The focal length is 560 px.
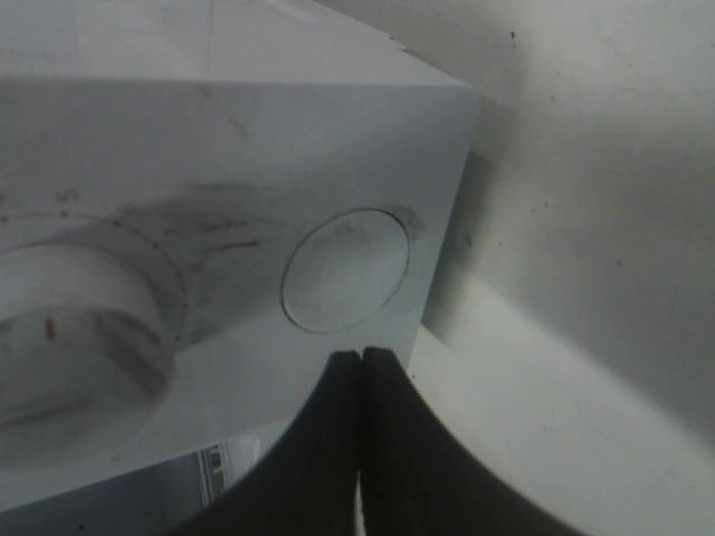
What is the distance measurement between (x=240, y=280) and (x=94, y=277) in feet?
0.12

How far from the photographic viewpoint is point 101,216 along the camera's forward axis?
0.10 m

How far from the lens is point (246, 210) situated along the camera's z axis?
119 millimetres

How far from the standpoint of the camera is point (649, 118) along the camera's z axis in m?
0.12

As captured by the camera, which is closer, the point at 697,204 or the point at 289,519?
the point at 289,519

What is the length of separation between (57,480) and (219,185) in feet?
0.26

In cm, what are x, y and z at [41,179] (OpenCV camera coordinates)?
(-5.4, -1.1, 9.6)

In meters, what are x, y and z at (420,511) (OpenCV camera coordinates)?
(0.007, 0.030, 0.064)

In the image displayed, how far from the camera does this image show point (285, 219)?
0.409 feet

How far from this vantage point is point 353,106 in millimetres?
121

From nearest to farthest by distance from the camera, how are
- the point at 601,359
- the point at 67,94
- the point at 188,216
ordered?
the point at 67,94
the point at 188,216
the point at 601,359

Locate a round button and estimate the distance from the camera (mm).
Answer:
[344, 271], 142 mm

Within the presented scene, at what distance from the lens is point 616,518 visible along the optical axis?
0.445ft

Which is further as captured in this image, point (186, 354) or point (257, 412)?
point (257, 412)

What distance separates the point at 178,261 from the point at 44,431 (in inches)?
1.51

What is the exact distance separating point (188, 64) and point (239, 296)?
51mm

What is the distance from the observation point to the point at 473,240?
16.7 cm

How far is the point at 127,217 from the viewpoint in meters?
0.11
